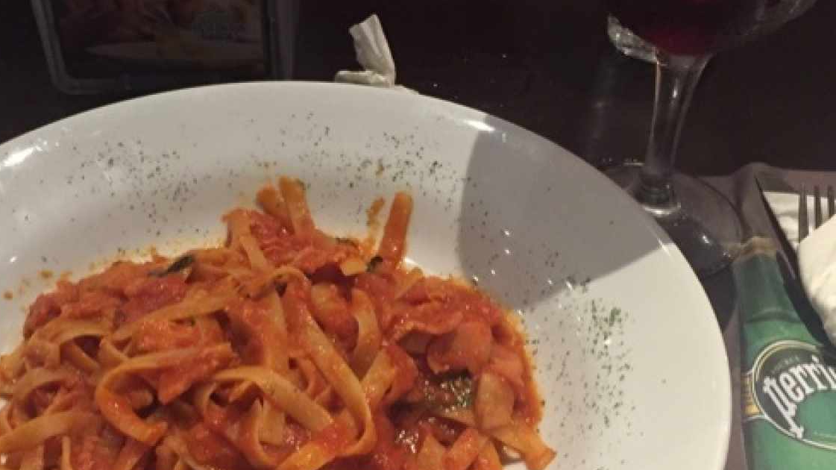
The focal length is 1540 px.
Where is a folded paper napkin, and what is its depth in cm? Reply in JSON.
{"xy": [371, 57], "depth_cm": 79.1}
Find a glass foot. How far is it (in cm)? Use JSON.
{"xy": [693, 219], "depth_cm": 70.9}
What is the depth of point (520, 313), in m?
0.667
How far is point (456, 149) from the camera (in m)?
0.699
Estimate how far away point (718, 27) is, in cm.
64.0
